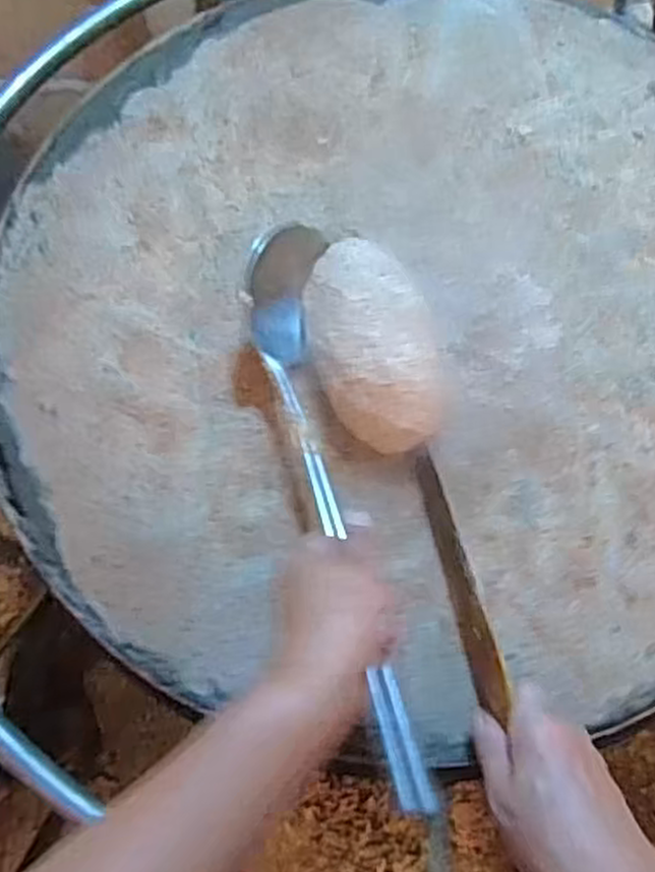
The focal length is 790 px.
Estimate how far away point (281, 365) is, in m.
0.472
